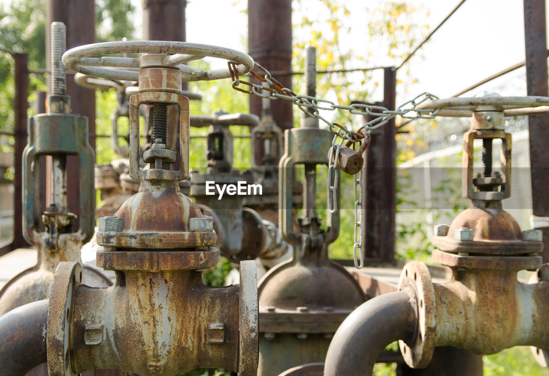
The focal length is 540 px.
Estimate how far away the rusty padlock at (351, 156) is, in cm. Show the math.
Opposite edges: (363, 131), (350, 174)
True size ≈ 13.6 cm
Size in the image = √((363 - 350)² + (174 - 131)²) = 45 px
Distance = focal length × true size / size in the image = 540 × 13.6 / 45 = 163.2 cm
